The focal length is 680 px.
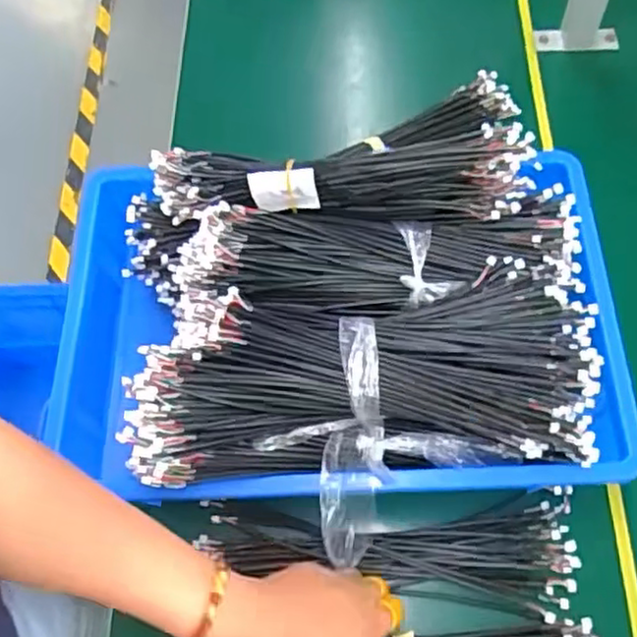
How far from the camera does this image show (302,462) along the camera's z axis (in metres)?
0.486

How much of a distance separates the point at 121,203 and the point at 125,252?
0.045 metres

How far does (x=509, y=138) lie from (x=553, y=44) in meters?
0.323

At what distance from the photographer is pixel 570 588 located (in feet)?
1.638

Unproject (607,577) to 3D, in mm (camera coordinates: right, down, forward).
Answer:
(219, 196, 500)

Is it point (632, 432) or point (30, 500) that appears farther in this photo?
point (632, 432)

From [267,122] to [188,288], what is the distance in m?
0.533

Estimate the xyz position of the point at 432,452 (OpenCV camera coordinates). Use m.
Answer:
(0.083, 0.097, 0.484)

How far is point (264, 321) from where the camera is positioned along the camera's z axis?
1.656 ft

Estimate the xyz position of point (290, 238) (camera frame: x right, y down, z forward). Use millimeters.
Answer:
(-21, -64, 543)

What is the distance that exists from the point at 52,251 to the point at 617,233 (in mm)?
1262

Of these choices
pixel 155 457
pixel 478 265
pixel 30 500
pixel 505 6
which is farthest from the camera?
pixel 505 6

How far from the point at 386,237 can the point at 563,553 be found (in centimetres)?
27.7

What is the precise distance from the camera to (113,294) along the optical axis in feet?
2.013

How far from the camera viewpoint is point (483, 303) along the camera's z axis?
1.643 feet

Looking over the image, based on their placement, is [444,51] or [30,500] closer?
[30,500]

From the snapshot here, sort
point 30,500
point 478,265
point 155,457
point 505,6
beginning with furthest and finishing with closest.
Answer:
1. point 505,6
2. point 478,265
3. point 155,457
4. point 30,500

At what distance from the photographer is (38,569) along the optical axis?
360 millimetres

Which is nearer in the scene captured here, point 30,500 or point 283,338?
point 30,500

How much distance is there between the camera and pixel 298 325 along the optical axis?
1.652 ft

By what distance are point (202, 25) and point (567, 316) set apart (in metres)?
0.655

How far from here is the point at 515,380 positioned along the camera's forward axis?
1.527ft

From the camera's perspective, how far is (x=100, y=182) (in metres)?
0.609
